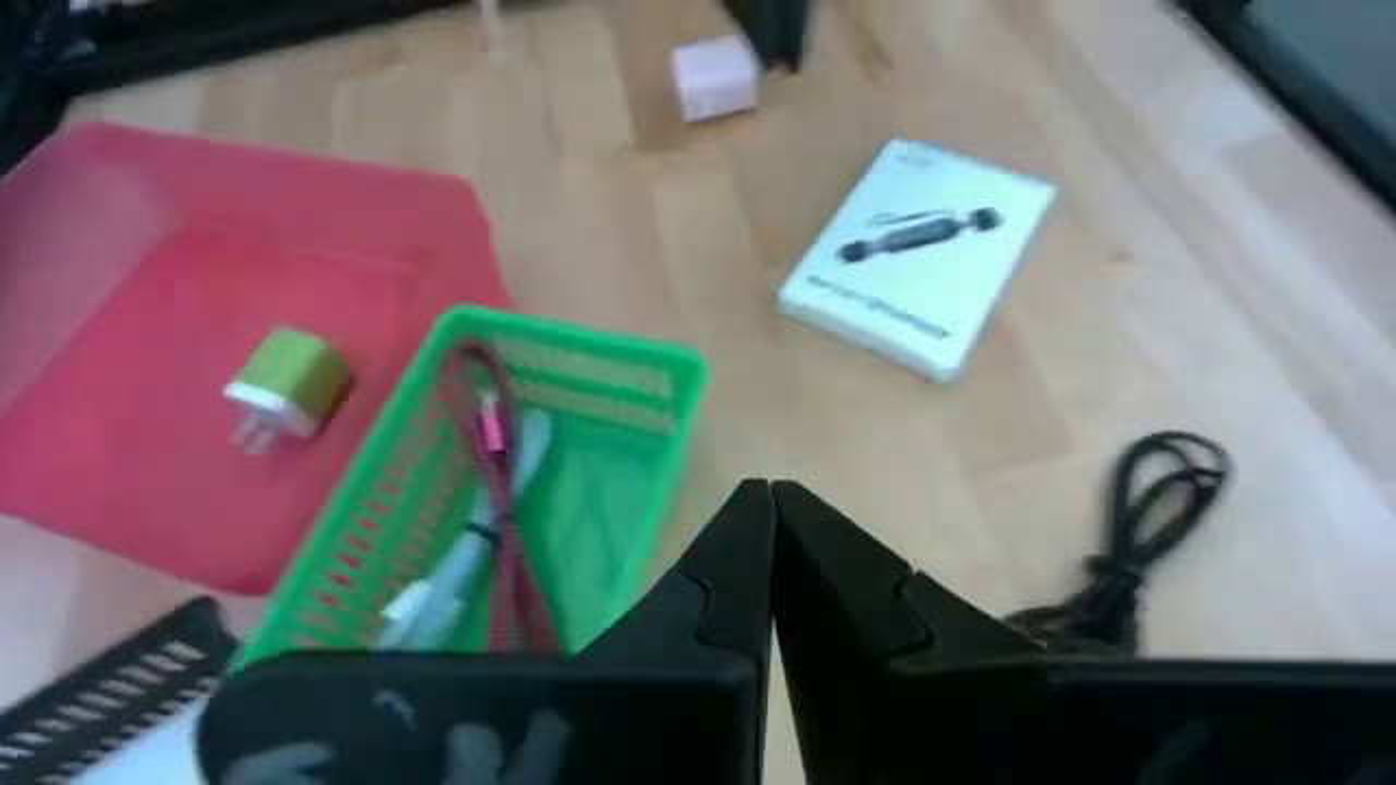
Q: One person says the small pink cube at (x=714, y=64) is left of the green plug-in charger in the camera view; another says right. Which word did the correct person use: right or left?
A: right
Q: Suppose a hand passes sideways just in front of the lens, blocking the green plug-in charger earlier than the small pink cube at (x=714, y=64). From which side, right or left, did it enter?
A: left
